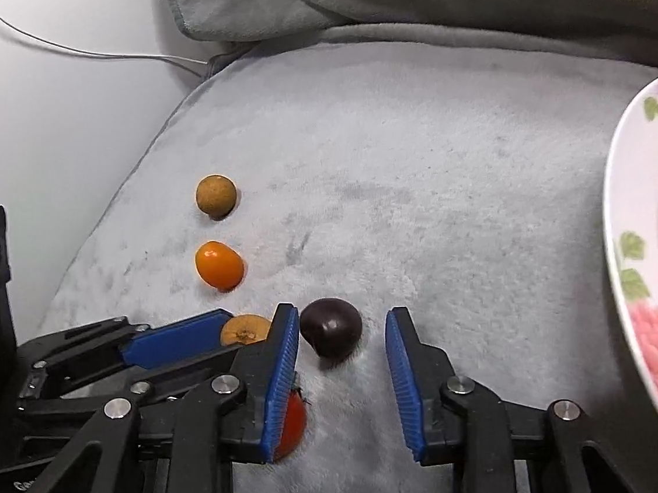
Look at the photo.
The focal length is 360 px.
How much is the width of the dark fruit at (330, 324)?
About 0.022 m
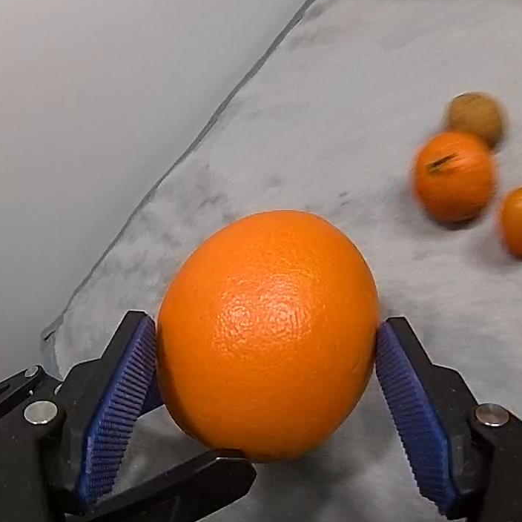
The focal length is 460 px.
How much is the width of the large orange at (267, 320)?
About 0.057 m
